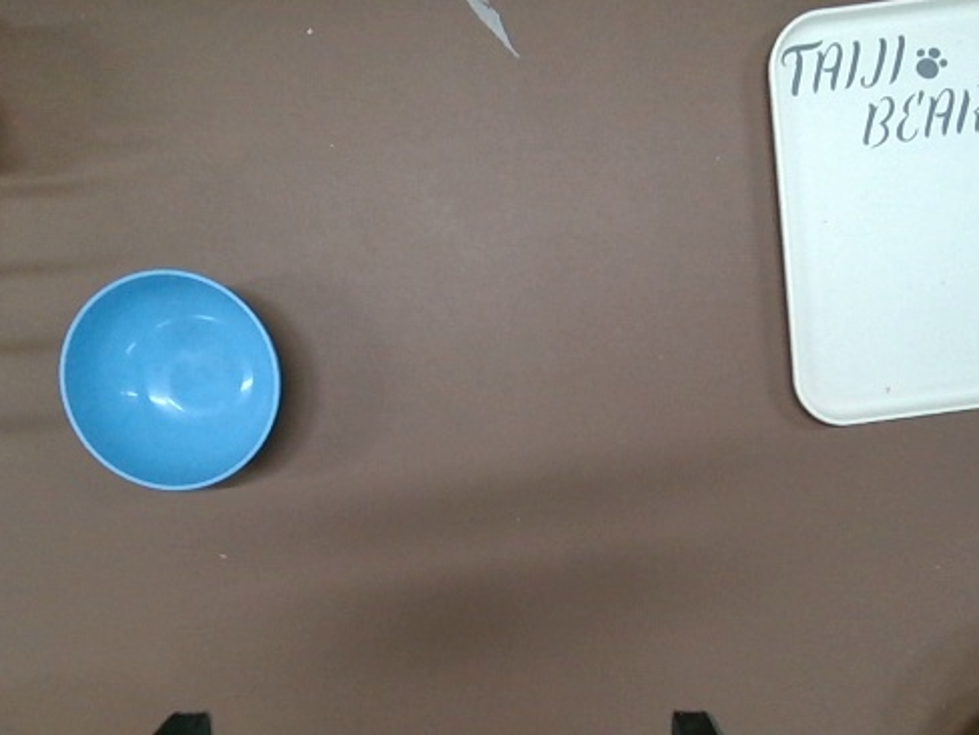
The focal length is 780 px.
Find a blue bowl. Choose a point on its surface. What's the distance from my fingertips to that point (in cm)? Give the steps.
Where the fingertips would meet: pixel (445, 728), depth ≈ 16.4 cm
Blue bowl: pixel (169, 364), depth ≈ 51.1 cm
Forward = object depth − fingertip depth = 51.1 − 16.4 = 34.7 cm
Right of the fingertips ≈ -20.4 cm
Down from the fingertips ≈ -10.9 cm
Straight-line distance = √(forward² + right² + down²) = √(34.7² + (-20.4)² + (-10.9)²) = 41.7 cm
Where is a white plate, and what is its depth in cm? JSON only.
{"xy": [953, 129], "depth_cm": 50.1}
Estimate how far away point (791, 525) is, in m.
0.535
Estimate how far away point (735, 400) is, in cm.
52.5
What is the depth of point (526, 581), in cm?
54.0
